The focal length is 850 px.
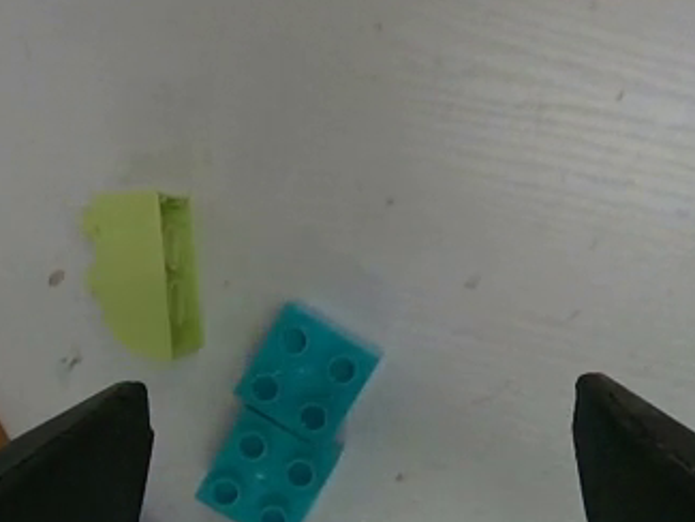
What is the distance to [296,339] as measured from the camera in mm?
243

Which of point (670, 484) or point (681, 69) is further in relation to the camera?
point (681, 69)

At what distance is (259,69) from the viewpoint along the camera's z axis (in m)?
0.260

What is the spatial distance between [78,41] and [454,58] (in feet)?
0.378

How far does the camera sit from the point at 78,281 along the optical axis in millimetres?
267

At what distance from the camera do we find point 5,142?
26.8 cm

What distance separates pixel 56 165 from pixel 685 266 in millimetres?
195

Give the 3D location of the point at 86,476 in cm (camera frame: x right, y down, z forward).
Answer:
(-3.6, 3.0, 11.9)

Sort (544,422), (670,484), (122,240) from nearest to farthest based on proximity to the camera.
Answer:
(670,484) < (122,240) < (544,422)

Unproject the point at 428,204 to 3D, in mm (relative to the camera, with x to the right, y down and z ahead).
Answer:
(25, -17, 256)

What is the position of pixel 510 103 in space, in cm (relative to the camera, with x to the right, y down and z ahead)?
(4.9, -4.7, 25.3)

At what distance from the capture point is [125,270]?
0.233m

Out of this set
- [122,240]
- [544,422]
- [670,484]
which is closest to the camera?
[670,484]

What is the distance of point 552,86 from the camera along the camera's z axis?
0.252 meters

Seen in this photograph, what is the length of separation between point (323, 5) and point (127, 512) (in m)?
0.172

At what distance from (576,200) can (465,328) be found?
0.168 ft

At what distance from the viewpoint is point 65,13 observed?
26.5 cm

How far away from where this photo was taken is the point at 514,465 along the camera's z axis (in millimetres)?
255

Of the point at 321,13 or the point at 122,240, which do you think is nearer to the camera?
the point at 122,240

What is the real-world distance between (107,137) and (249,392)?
9.1 centimetres

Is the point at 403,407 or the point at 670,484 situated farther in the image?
the point at 403,407

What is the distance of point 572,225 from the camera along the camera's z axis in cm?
25.2

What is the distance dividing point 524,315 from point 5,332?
16.2cm
